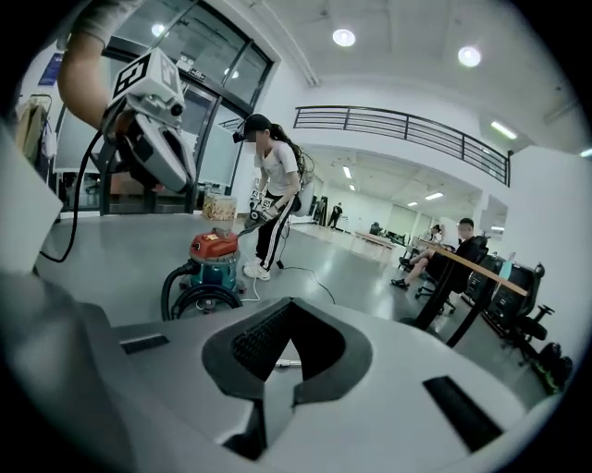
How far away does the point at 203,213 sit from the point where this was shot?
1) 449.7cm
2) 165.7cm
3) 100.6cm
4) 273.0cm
4
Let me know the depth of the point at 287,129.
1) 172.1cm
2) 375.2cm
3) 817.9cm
2
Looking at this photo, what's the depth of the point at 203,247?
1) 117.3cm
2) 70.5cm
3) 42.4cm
2
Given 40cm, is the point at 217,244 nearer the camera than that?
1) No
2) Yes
1
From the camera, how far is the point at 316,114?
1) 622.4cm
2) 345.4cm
2
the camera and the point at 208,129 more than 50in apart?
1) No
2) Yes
2
